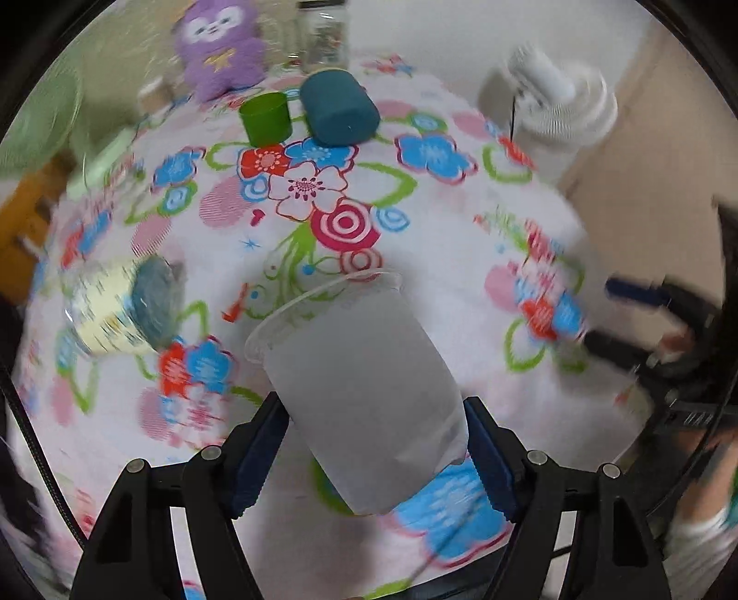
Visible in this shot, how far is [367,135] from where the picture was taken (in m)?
0.228

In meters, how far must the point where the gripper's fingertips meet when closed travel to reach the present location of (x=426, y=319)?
0.072

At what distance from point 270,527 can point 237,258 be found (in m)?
0.188

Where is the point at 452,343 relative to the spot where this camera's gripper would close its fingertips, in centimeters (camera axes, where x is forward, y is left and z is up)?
(4.6, -5.2, 2.1)

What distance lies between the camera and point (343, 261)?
0.632 feet

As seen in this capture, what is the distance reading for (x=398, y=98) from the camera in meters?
0.280

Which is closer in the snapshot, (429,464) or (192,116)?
(429,464)

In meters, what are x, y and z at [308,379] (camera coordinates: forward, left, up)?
(0.088, 0.020, -0.018)

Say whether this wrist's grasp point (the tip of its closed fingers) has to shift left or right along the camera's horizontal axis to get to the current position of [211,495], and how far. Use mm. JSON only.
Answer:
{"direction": "left", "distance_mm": 40}

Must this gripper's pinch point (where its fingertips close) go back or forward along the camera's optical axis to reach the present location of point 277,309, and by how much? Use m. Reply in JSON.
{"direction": "forward", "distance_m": 0.049}

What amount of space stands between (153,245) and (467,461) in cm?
30.4

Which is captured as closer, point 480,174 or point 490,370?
point 490,370

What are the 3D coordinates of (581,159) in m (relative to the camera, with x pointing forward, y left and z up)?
(0.796, -0.881, 0.681)

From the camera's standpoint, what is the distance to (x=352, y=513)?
5.49 inches

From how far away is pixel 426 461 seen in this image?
0.267 feet

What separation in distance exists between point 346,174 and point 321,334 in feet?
0.609

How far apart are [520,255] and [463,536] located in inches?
8.24

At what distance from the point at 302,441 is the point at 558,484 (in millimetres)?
137

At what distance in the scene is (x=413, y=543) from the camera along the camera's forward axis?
133 millimetres

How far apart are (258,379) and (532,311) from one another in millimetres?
196

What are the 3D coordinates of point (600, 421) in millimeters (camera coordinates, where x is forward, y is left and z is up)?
(158, -179, -78)

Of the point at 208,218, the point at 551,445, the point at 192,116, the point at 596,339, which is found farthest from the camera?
the point at 192,116

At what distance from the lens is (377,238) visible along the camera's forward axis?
0.200 m

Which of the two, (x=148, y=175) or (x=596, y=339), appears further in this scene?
(x=148, y=175)

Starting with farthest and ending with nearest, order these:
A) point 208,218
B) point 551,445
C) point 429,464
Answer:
point 208,218
point 551,445
point 429,464

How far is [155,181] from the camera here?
227mm

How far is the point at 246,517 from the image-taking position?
13.4 centimetres
